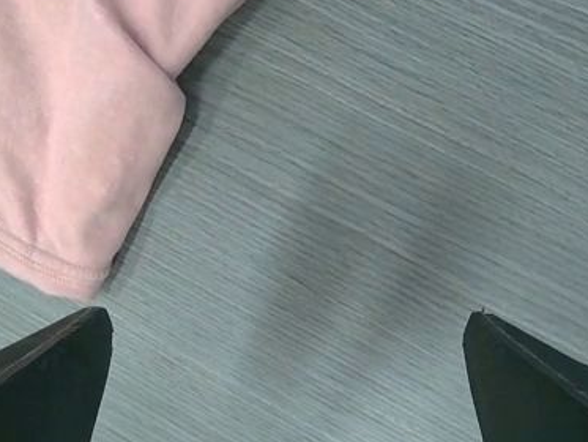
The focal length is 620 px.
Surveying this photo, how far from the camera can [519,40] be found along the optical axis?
253 mm

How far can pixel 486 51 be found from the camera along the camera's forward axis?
0.26m

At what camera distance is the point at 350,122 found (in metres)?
0.26

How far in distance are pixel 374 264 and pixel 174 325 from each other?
93 millimetres

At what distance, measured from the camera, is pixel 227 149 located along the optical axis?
27.1 cm

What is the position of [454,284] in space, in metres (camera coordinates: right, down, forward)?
(0.067, 0.027, 0.255)

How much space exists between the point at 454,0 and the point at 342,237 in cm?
10.8

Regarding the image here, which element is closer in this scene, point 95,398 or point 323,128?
point 95,398

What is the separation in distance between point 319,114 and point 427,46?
53mm

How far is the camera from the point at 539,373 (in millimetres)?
104

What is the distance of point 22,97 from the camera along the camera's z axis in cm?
26.2

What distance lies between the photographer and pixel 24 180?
0.27 m

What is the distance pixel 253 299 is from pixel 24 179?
0.363ft

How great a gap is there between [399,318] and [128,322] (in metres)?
0.12

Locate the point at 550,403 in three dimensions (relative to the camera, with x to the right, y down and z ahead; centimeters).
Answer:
(4.2, 3.0, 9.9)

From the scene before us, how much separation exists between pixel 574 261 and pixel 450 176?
0.06 meters

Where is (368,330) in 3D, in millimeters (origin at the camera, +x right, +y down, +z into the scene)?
(31, 47, 260)

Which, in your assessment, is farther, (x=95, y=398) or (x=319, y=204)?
(x=319, y=204)

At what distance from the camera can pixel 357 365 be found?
10.27 inches

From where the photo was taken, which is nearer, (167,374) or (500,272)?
(500,272)

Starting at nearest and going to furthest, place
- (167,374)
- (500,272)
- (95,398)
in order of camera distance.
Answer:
(95,398)
(500,272)
(167,374)

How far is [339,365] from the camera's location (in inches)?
10.31

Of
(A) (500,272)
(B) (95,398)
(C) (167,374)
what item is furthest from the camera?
(C) (167,374)
